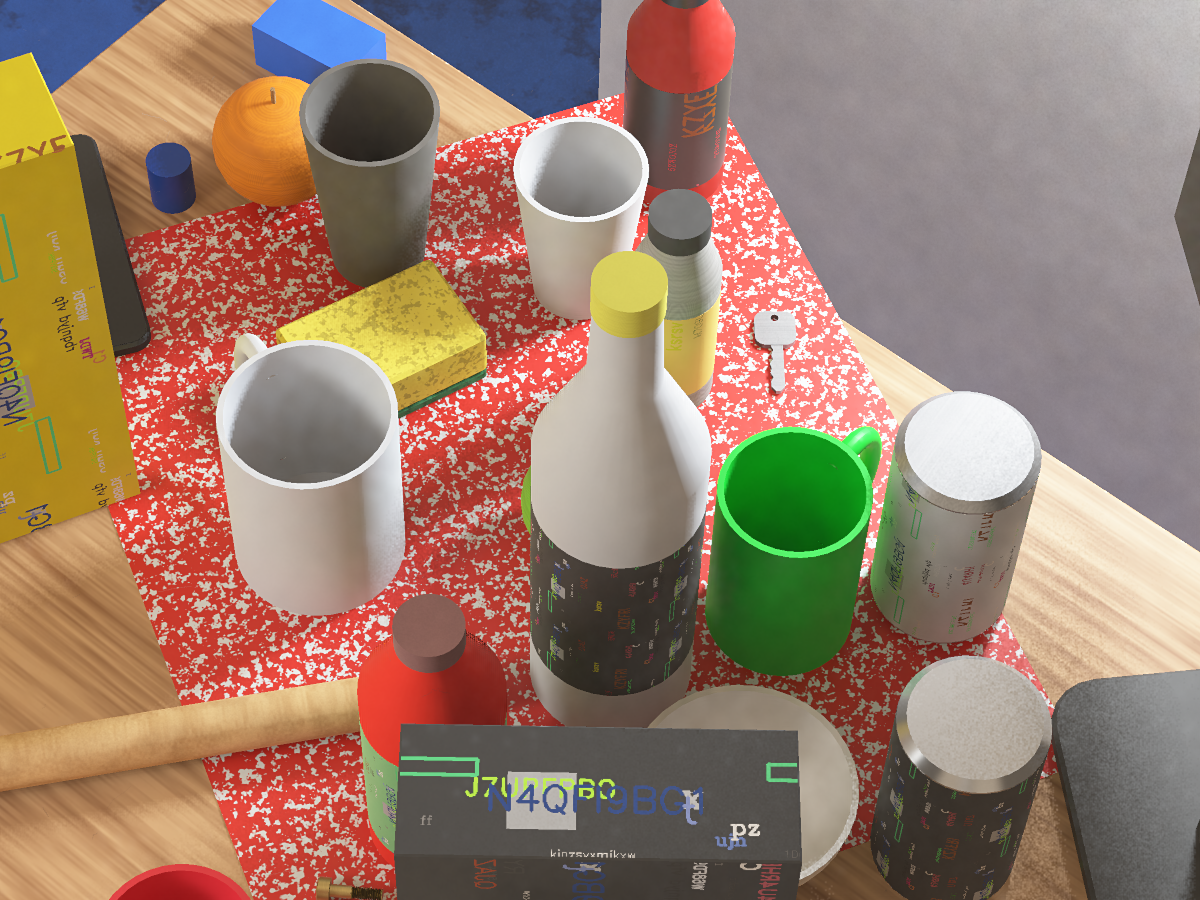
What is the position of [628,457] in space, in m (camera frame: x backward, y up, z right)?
(-1.232, -0.003, 0.012)

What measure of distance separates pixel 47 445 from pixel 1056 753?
490mm

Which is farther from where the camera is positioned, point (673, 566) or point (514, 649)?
point (514, 649)

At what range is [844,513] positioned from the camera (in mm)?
1403

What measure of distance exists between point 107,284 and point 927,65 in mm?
625

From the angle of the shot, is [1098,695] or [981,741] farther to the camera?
[1098,695]

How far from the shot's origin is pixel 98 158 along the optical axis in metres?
1.579

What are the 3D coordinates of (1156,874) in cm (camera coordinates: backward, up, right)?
(-136.0, -19.1, 25.0)

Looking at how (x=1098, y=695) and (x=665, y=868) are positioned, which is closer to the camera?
(x=665, y=868)

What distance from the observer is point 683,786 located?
116.4cm

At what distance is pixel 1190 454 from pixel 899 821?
2.524ft

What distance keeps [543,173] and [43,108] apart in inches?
12.56

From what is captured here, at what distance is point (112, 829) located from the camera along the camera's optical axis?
1372 mm

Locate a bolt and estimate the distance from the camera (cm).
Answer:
(345, 891), 134.8 cm

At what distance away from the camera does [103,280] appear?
153.4 centimetres

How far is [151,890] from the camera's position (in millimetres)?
1256

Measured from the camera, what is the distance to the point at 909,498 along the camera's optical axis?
1351 mm

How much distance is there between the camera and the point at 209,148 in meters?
1.595
